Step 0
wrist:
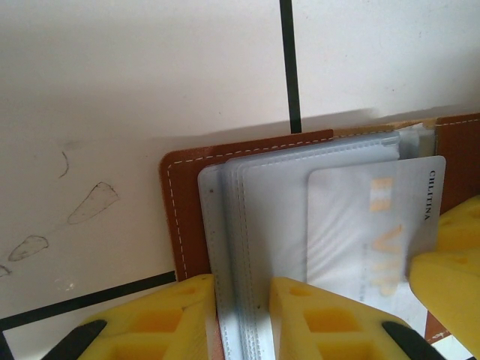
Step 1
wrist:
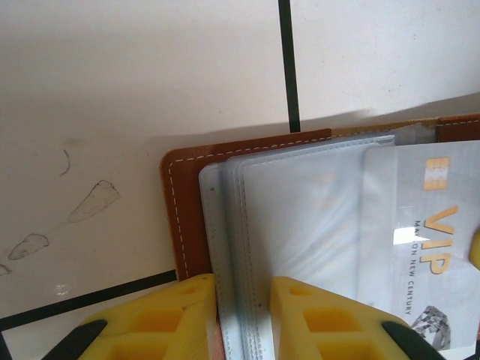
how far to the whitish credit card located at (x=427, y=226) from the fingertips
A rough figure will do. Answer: Approximately 7 centimetres.
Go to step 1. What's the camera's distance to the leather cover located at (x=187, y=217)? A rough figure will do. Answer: The leather cover located at (x=187, y=217) sits about 9 centimetres away.
